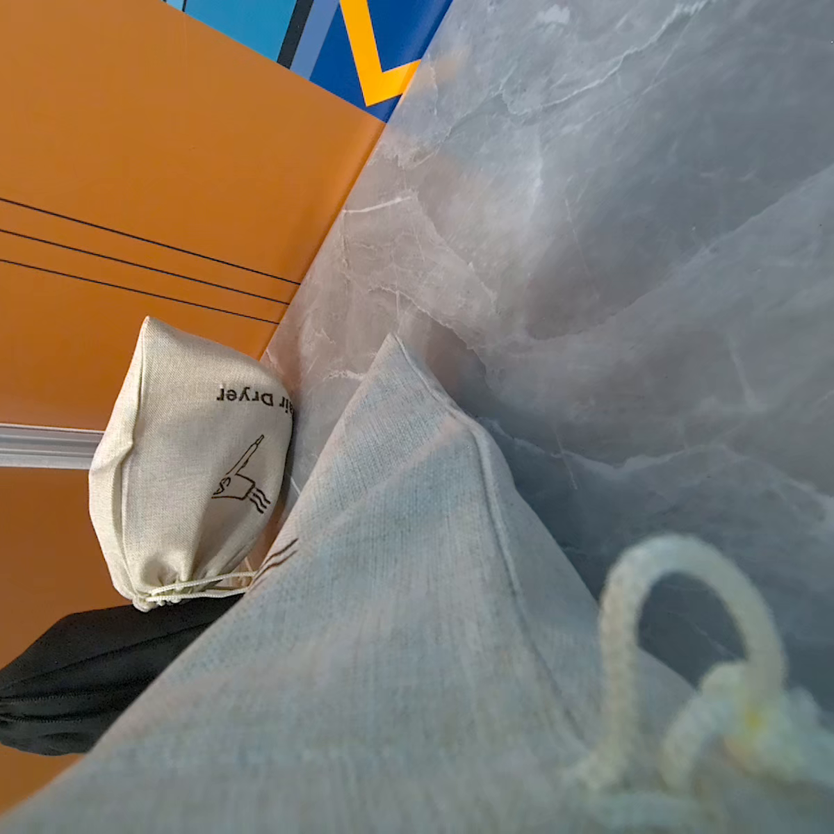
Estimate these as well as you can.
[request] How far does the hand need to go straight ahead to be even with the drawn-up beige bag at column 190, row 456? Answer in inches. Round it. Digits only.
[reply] 10
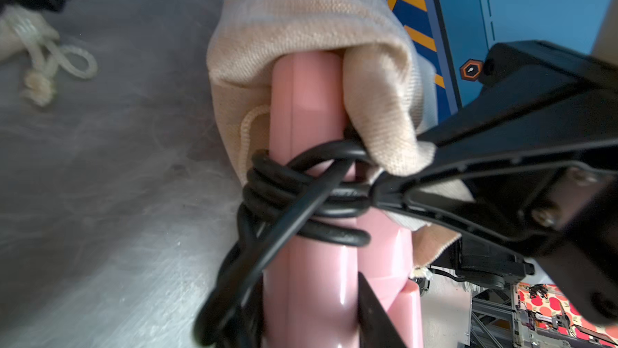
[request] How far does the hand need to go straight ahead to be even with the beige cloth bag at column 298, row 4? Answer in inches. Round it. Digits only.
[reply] 1
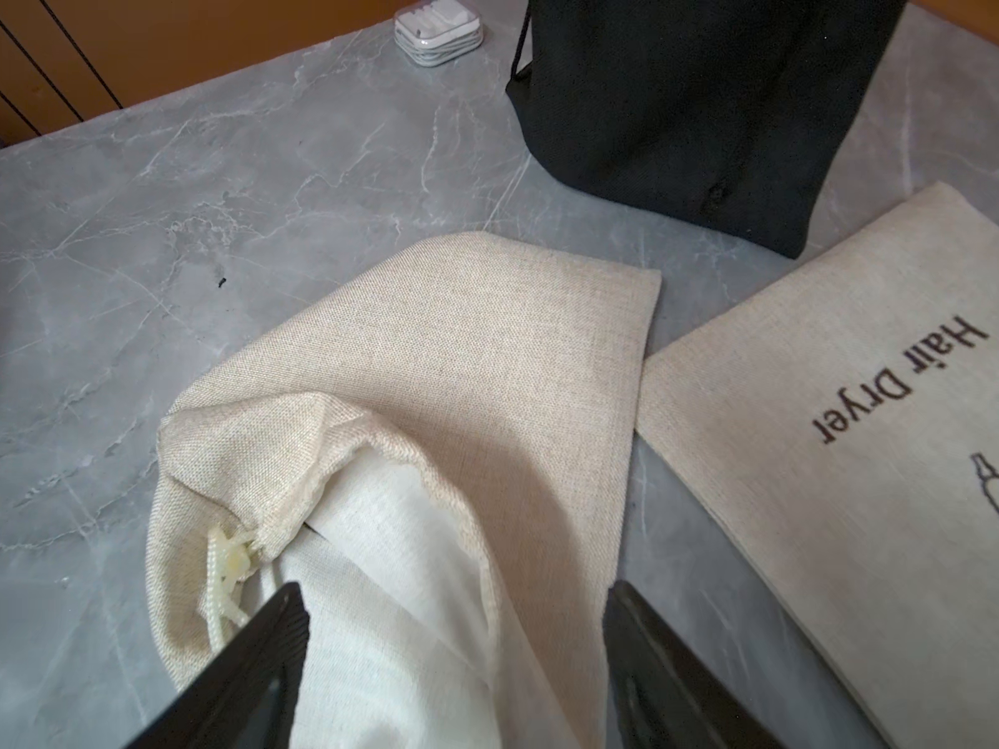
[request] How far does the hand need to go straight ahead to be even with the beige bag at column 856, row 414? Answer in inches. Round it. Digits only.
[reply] 4
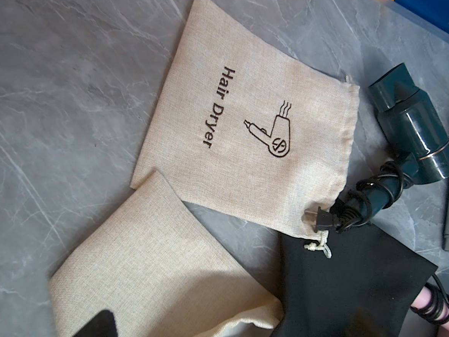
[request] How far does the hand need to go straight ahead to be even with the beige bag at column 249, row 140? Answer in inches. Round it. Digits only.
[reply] 9
